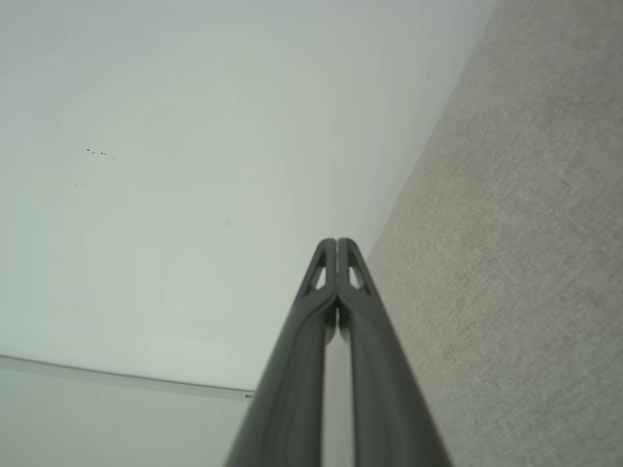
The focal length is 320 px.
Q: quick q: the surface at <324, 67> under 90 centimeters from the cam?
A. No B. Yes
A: B
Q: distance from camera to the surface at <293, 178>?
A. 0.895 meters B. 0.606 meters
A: B
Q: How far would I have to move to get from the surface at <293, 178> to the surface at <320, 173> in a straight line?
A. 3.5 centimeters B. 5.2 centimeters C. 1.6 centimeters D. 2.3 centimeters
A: B
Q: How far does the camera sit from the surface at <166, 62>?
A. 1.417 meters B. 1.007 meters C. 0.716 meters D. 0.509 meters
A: D
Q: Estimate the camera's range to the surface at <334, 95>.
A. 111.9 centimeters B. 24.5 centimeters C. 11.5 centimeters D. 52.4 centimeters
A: D
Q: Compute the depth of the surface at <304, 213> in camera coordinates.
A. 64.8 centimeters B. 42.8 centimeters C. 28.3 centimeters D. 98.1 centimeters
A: A
